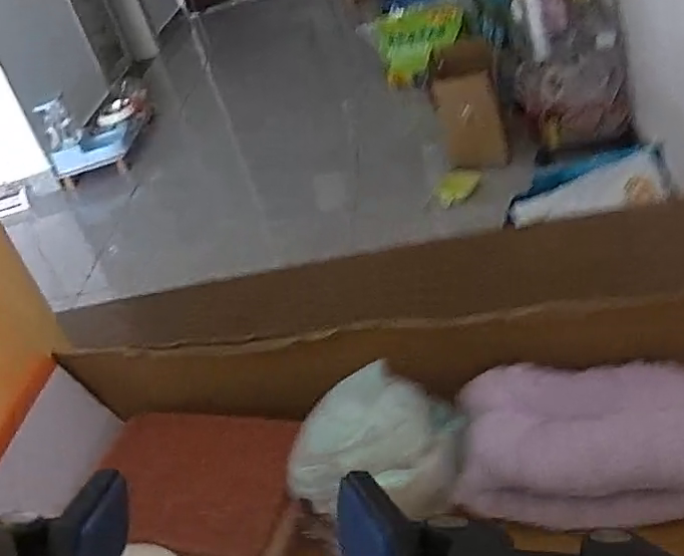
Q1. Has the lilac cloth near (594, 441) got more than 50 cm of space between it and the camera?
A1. no

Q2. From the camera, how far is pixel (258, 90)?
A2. around 303.2 cm

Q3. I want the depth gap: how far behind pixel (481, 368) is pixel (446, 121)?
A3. around 167.0 cm

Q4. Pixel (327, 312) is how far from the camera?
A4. around 43.5 cm

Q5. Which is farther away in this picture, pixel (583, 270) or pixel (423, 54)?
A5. pixel (423, 54)

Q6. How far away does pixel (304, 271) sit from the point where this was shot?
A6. around 47.6 cm

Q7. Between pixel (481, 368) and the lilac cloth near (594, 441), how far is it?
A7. around 6.1 cm

